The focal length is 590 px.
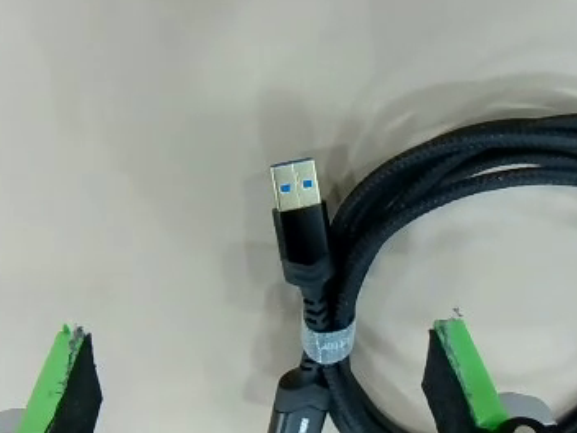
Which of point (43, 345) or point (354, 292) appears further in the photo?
point (43, 345)

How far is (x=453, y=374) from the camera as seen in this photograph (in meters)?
0.12

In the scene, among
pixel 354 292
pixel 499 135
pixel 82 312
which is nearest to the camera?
pixel 499 135

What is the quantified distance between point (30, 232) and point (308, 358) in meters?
0.10

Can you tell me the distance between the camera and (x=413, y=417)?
20.8cm

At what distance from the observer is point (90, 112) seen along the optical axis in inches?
6.39

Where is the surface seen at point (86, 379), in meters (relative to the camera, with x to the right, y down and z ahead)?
(-0.046, 0.038, 0.129)

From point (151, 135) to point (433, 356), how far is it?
0.10m

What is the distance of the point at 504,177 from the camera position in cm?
15.2

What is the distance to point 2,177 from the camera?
6.78 inches

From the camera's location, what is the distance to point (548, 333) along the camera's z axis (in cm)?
19.0

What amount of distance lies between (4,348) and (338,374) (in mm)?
125

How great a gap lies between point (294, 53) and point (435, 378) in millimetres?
90

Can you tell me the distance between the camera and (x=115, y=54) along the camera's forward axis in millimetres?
155

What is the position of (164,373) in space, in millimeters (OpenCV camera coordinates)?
(-43, 56, 202)

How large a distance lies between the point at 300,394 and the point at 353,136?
0.08 meters

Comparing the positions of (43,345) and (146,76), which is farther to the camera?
(43,345)

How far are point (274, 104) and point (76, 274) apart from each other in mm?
87

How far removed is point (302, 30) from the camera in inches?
5.94

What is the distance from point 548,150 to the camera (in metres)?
0.15

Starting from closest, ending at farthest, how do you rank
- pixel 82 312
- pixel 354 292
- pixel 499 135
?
pixel 499 135, pixel 354 292, pixel 82 312

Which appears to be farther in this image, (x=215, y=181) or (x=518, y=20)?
(x=215, y=181)

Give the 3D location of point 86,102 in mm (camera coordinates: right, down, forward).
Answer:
(-58, -32, 161)
